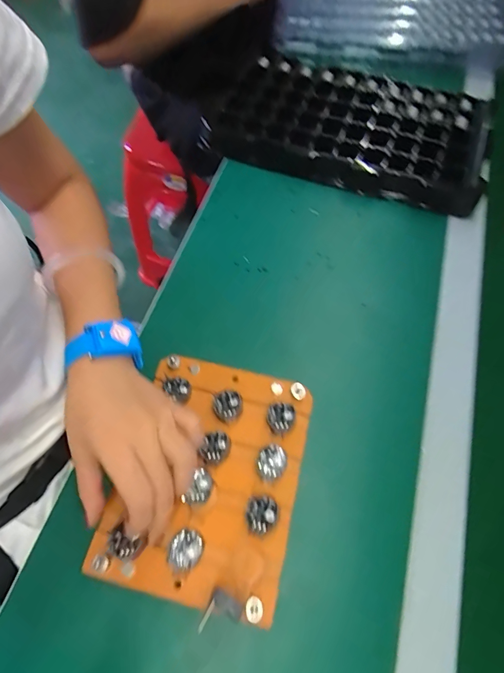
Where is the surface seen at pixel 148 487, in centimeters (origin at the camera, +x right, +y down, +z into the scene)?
(-6.8, 9.9, 25.6)

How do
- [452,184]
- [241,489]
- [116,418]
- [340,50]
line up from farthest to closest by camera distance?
[340,50]
[452,184]
[241,489]
[116,418]

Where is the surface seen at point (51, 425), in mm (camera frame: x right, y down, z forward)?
(-158, 70, 305)

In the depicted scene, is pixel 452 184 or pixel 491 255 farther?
pixel 491 255

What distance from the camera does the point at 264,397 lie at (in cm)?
36.2

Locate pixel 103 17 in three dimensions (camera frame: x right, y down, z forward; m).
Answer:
(-0.182, -0.390, 0.476)

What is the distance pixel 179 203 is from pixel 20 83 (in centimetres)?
108.8

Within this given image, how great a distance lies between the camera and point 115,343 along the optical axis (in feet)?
0.971

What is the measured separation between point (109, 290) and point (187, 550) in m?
0.224

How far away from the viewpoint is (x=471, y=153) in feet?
1.604

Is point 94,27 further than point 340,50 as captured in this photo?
No

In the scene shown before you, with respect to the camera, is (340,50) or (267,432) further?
(340,50)

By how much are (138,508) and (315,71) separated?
60.7 centimetres

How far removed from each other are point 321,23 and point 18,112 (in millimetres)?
563

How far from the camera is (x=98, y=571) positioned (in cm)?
29.8

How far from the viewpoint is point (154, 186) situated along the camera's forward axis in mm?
938

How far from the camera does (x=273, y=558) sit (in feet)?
0.996

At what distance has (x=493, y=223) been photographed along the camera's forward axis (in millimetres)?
510

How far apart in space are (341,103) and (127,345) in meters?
0.452

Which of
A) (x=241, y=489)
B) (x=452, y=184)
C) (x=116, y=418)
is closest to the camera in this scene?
(x=116, y=418)

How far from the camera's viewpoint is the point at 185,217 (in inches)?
50.58

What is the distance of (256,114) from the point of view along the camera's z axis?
52.7 cm

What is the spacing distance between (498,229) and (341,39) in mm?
369
